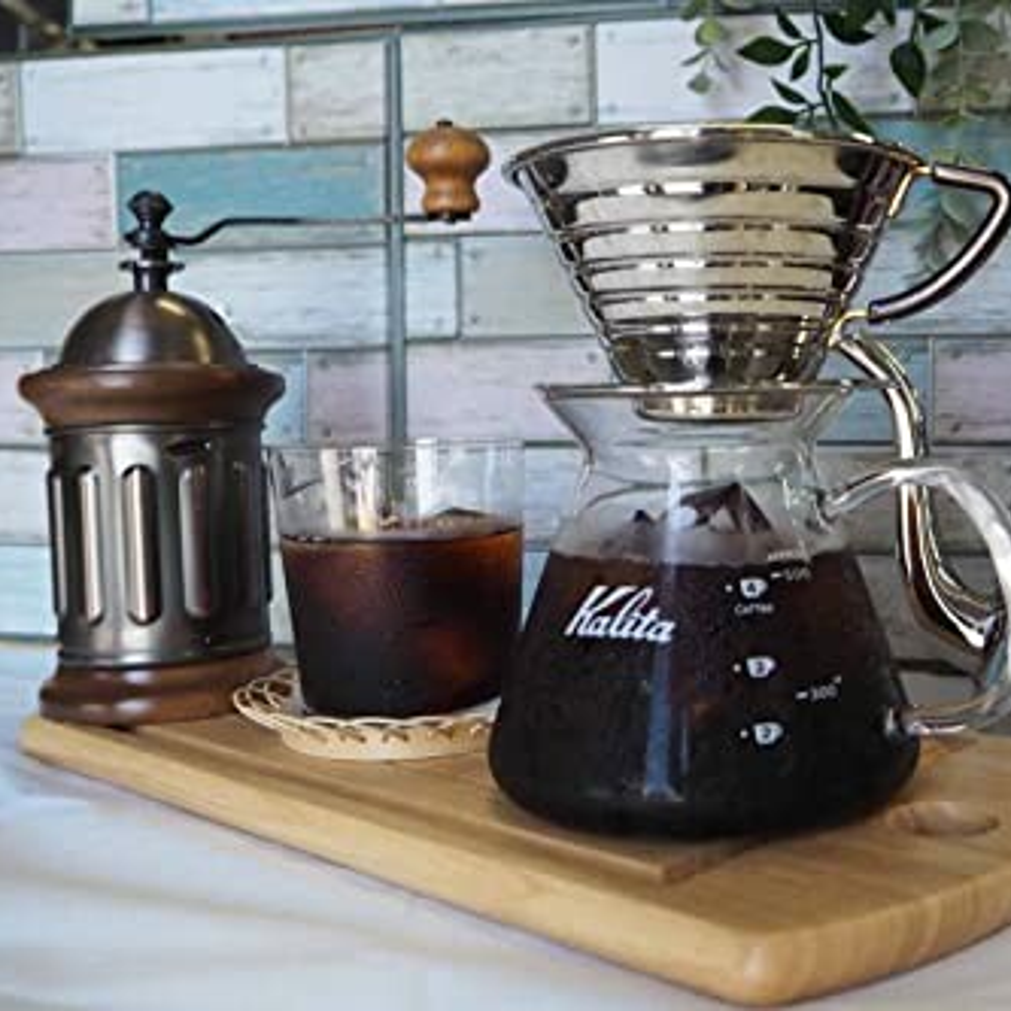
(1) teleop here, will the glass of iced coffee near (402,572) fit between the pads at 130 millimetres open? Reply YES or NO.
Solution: YES
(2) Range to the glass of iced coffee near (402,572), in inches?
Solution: ~25.3 inches
